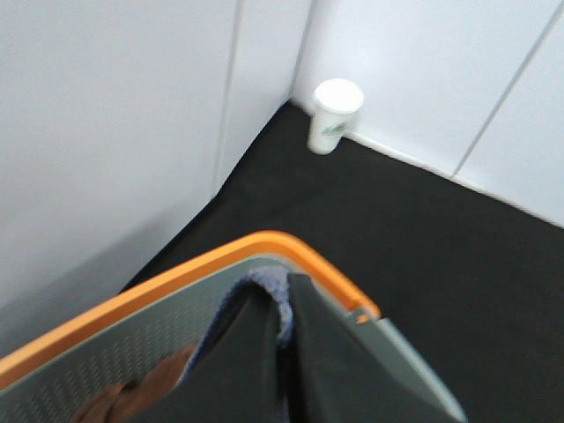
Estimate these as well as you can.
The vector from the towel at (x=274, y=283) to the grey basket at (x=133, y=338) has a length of 0.35 meters.
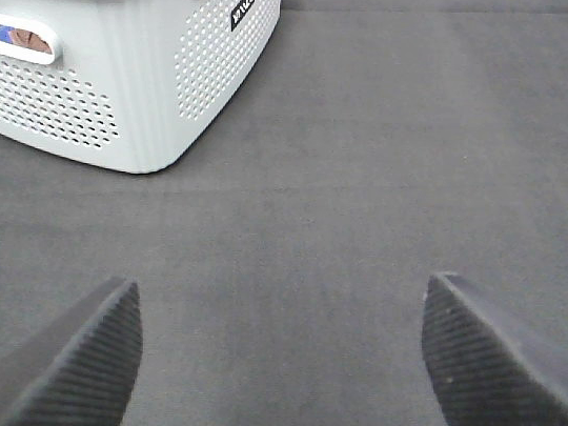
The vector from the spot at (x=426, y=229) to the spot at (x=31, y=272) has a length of 0.33 meters.
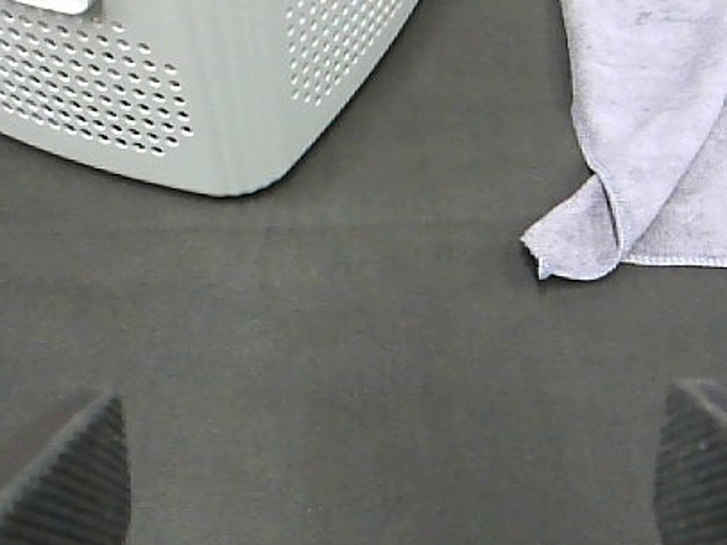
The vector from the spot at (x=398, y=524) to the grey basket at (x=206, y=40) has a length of 0.23 meters.
